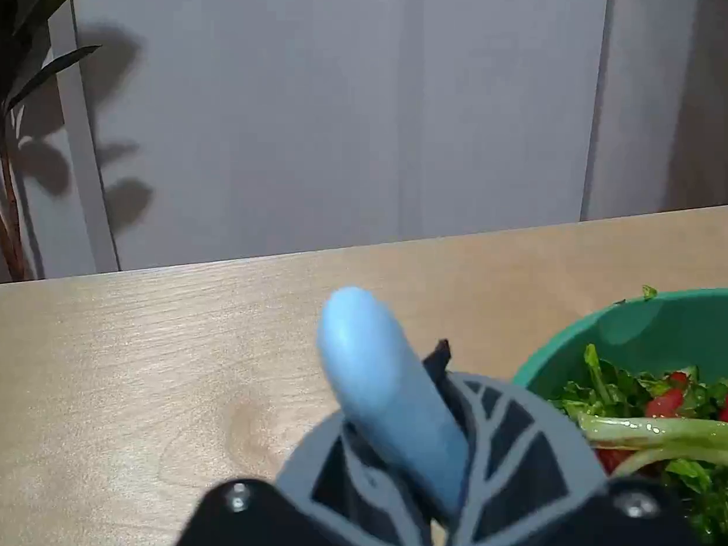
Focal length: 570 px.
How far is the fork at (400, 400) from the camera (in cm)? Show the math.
Real span ~ 1.6 cm
Endpoints: (354, 428), (434, 380)
Apparent span = sqrt((434 - 354)**2 + (428 - 380)**2) = 93 px
Depth = focal length * real span / apparent span = 570 * 1.6 / 93 = 9.8 cm
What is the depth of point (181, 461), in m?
0.25
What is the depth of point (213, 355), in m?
0.32
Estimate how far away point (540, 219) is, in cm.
166.3
